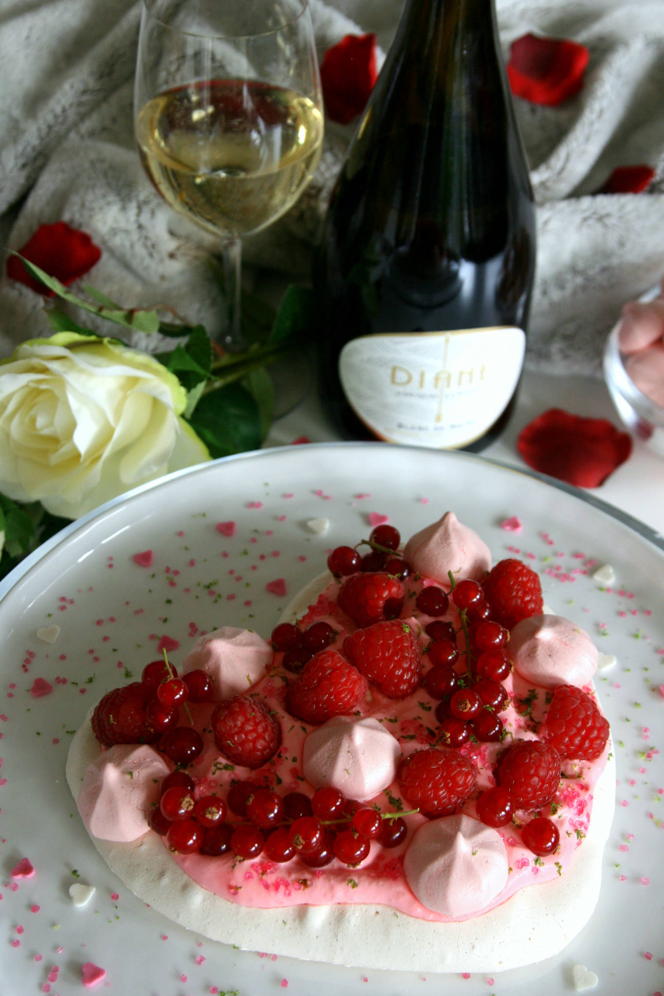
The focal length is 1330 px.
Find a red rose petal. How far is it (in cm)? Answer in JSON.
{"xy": [573, 447], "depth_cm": 57.2}
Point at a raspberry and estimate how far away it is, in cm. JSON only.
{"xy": [326, 688], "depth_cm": 39.7}
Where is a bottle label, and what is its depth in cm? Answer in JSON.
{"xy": [432, 383], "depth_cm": 50.9}
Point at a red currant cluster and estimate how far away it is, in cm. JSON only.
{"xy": [272, 823], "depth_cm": 38.0}
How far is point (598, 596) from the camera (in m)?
0.461
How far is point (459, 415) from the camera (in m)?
0.522
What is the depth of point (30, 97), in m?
0.563
